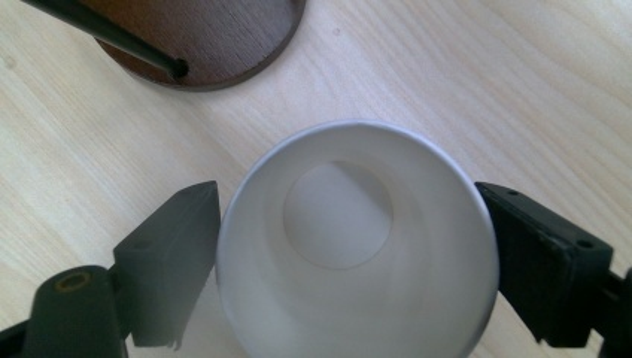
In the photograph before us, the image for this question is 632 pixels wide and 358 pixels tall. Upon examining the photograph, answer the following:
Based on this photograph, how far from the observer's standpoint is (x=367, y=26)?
155mm

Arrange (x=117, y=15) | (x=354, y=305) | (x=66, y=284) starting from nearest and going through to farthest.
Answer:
(x=66, y=284) < (x=354, y=305) < (x=117, y=15)

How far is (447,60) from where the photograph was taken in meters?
0.156

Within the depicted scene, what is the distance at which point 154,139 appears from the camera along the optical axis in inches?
6.25

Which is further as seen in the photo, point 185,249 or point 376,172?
point 376,172

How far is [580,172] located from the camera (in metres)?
0.158

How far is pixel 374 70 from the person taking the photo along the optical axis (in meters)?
0.157

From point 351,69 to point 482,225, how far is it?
0.101 m

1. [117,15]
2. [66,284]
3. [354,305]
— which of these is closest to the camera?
[66,284]

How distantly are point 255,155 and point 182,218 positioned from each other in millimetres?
86

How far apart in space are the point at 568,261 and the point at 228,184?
0.442 ft

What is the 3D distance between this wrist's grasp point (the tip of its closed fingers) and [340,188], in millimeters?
42

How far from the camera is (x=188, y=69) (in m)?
0.146

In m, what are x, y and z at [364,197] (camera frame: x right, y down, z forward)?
(0.023, 0.009, 0.154)

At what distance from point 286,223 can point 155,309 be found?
9.3 cm

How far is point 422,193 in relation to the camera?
11.1 cm

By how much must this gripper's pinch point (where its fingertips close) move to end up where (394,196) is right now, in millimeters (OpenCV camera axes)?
(27, 1, 33)

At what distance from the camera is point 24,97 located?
0.519 feet

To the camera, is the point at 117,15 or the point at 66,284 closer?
the point at 66,284

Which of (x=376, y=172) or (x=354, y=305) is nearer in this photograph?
(x=354, y=305)

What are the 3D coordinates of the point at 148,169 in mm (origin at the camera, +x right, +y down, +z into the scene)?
(-83, -4, 160)

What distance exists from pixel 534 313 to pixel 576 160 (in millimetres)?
123

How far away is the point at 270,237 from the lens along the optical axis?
129mm

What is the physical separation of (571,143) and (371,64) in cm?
10.6

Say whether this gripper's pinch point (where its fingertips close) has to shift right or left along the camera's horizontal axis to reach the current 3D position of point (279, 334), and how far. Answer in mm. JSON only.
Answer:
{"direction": "left", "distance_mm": 19}

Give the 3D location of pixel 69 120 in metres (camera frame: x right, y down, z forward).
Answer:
(-0.121, -0.029, 0.159)

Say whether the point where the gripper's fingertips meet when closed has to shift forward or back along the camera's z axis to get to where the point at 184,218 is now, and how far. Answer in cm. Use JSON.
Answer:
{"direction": "back", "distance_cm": 3.7}
